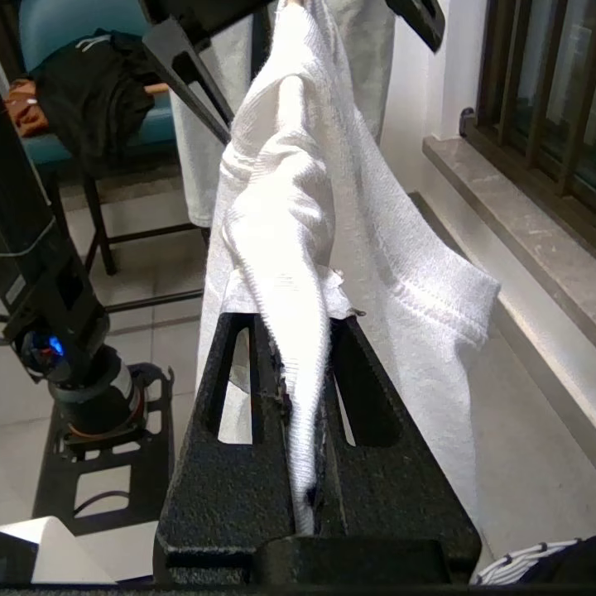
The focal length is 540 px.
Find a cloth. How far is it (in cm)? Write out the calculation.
Pixel: (92, 77)
Edges: (74, 42), (125, 146)
Span in pixels = sqrt((125 - 74)**2 + (146 - 42)**2) = 116 px
Actual span ~ 22.3 cm
Distance = focal length * actual span / span in pixels = 540 * 22.3 / 116 = 103.8 cm
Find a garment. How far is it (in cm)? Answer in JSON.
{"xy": [364, 31], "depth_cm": 87.8}
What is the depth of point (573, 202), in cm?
104.7
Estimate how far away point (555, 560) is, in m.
0.541
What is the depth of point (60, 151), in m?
1.108
